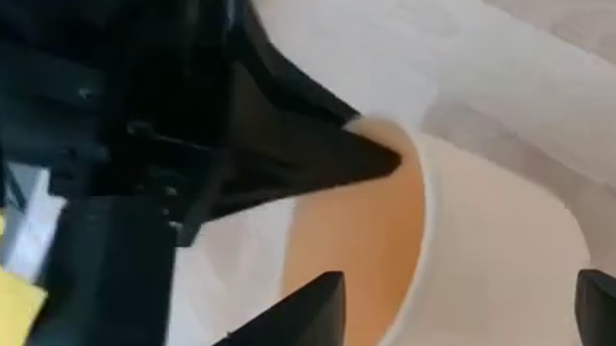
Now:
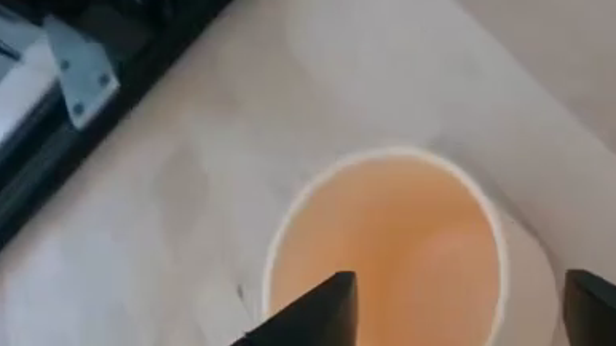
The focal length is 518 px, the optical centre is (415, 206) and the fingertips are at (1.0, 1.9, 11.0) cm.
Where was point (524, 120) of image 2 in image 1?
[510, 57]
